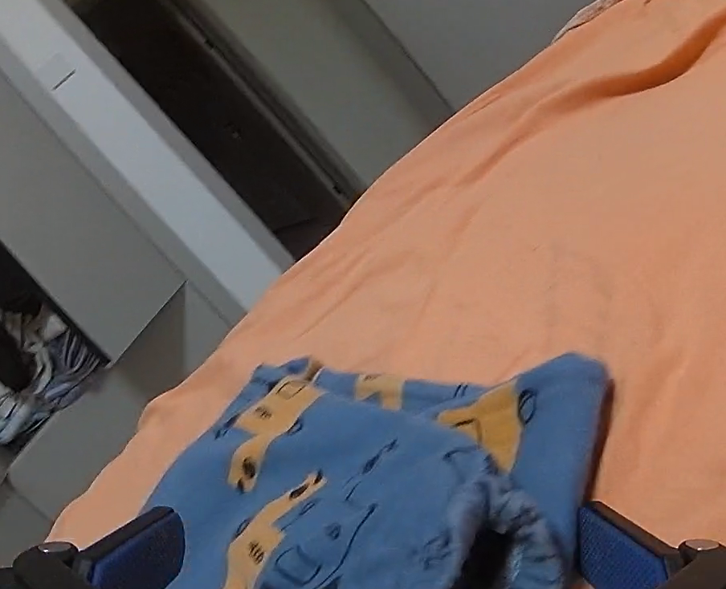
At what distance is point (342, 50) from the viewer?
335.3 cm

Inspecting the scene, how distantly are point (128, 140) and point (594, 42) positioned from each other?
4.965 ft

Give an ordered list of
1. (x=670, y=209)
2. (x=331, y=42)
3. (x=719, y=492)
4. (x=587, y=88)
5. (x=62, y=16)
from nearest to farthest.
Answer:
(x=719, y=492)
(x=670, y=209)
(x=587, y=88)
(x=62, y=16)
(x=331, y=42)

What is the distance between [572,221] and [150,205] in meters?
1.62

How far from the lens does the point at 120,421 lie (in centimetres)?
166.1

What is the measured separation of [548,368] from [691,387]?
0.143ft

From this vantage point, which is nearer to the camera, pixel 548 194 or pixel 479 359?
pixel 479 359

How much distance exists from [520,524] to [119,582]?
8.6 cm

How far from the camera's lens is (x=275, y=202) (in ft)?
13.96

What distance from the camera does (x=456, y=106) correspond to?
2102 mm

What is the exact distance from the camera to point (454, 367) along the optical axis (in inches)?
9.99

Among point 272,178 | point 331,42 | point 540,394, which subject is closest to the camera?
point 540,394

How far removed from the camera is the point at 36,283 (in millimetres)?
1345

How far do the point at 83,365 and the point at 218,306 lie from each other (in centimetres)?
44.1

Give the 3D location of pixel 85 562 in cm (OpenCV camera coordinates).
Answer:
(-4.9, 4.6, 9.0)

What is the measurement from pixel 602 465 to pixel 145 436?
0.45 meters

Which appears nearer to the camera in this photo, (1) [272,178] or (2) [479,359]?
(2) [479,359]

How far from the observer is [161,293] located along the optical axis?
169.3cm

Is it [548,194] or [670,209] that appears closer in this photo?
[670,209]

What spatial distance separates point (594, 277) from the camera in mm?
234

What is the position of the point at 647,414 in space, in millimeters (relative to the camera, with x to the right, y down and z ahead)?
(82, 33, 157)

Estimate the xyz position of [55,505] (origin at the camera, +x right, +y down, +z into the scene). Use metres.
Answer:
(-0.953, 0.622, 1.594)

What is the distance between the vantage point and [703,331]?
0.17m
